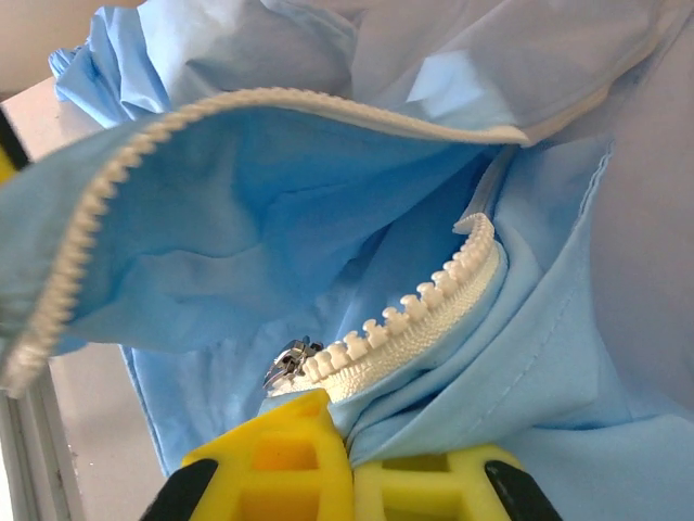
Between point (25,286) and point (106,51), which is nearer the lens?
Point (25,286)

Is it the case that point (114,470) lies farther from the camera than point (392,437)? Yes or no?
Yes

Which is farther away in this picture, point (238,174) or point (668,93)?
Point (668,93)

